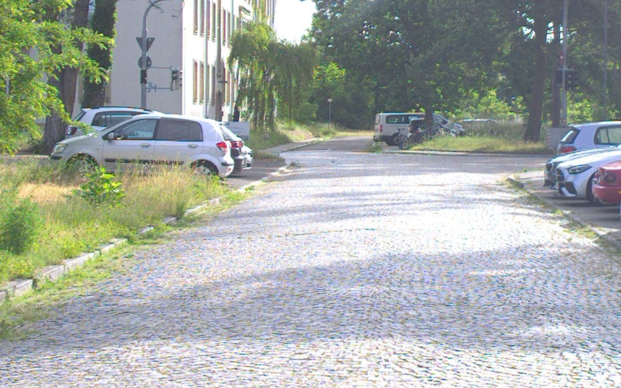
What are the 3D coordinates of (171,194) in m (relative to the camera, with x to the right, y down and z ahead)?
(-2.19, 0.01, 28.76)

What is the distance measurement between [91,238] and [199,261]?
63.5 inches

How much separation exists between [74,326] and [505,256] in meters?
7.31

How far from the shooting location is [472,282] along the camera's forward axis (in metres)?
16.6

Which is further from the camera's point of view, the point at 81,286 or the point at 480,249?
the point at 480,249

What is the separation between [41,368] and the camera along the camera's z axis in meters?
11.4

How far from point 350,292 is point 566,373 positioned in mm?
4507

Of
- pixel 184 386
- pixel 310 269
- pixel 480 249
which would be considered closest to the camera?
pixel 184 386

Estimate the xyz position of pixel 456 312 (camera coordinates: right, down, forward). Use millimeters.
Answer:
(1156, 929, 14367)

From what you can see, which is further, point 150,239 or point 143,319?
point 150,239

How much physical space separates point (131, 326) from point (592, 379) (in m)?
3.97

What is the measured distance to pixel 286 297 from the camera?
1526 cm

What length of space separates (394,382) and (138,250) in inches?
421

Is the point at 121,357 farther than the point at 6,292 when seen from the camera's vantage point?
No

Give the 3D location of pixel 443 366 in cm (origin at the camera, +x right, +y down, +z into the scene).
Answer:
(82, 105, 1118)

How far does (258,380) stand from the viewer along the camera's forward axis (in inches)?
417

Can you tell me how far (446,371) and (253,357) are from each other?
1.24 metres

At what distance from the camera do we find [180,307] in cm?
1458

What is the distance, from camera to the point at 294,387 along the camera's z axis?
10369 millimetres

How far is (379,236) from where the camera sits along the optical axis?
22601mm

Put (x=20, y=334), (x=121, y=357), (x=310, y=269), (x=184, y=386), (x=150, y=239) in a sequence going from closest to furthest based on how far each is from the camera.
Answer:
(x=184, y=386)
(x=121, y=357)
(x=20, y=334)
(x=310, y=269)
(x=150, y=239)

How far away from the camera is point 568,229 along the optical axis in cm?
2584

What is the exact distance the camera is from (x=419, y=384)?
1063 cm
